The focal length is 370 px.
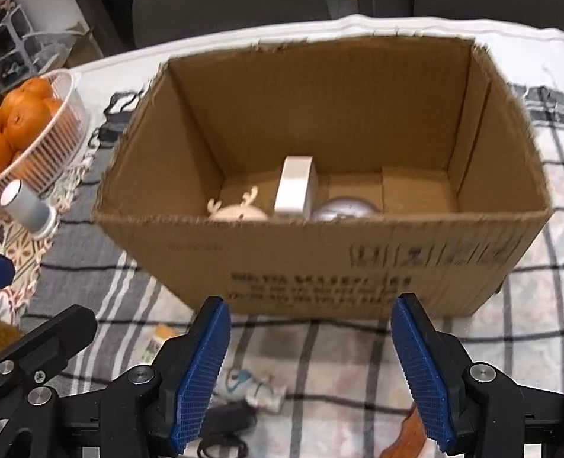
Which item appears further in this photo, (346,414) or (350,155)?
(350,155)

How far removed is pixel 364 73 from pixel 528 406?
23.4 centimetres

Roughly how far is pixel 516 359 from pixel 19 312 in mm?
502

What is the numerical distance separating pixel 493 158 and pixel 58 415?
24.5 cm

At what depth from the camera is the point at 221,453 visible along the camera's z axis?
23.6cm

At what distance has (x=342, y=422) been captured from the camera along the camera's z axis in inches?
9.24

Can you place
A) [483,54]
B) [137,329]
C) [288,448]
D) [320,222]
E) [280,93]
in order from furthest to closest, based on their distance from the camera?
1. [137,329]
2. [280,93]
3. [288,448]
4. [483,54]
5. [320,222]

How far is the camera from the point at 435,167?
311 mm

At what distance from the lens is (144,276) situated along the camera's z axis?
33.3 cm

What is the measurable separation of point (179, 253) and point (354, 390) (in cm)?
15.9

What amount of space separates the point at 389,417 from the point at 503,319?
0.385 ft

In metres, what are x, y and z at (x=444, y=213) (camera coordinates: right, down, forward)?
(0.139, -0.013, 0.293)

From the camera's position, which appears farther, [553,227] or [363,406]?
[553,227]

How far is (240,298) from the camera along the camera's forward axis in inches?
9.84

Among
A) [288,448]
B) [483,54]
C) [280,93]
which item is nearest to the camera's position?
[483,54]

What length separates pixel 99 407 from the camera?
69 mm

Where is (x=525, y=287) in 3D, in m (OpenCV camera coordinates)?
(0.199, 0.052, 0.250)

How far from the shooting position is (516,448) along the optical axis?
0.051 meters

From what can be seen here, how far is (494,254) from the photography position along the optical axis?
15.5 centimetres

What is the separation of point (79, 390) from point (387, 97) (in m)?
0.371

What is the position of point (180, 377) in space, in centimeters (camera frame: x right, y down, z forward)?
(-2.4, 3.5, 7.9)

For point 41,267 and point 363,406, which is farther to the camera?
point 41,267

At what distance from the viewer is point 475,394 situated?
0.228 feet
